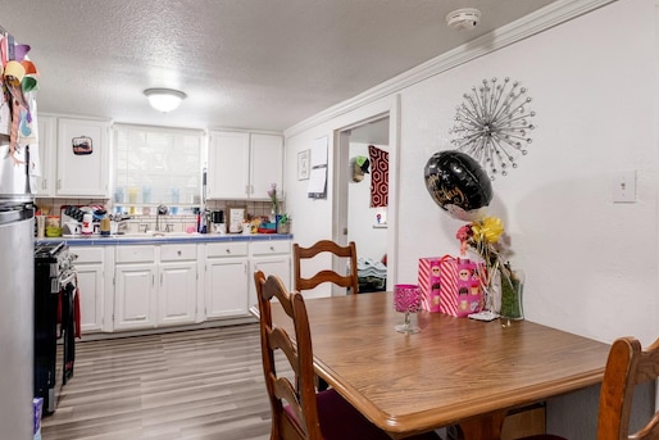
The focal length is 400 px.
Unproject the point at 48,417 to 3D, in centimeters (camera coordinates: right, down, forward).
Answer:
(-166, 116, 227)

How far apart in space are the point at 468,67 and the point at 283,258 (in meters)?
2.83

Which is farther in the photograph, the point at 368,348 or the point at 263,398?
the point at 263,398

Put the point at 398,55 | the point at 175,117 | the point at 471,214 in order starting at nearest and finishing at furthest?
the point at 471,214, the point at 398,55, the point at 175,117

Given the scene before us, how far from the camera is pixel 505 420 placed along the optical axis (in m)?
1.57

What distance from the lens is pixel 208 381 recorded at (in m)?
2.83

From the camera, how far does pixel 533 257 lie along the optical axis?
1877mm

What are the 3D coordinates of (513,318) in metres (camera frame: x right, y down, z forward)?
(0.83, 0.45, 1.87)

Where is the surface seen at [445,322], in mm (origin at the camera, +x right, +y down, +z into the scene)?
(497, 443, 1768)

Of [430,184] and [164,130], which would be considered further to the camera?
[164,130]

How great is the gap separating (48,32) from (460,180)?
2.15 metres

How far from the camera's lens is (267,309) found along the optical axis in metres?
1.42

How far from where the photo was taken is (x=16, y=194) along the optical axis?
3.93 ft

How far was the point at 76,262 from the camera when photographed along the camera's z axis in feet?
11.4

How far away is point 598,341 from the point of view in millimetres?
1594

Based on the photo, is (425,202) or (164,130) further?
(164,130)

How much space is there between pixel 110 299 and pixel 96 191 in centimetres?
109

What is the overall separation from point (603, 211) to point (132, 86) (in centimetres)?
293

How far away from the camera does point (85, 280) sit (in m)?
3.52

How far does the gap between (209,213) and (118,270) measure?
1.16 meters

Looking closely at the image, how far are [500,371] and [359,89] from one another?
228cm

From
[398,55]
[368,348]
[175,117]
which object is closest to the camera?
[368,348]

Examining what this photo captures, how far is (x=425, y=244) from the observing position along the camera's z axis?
98.3 inches
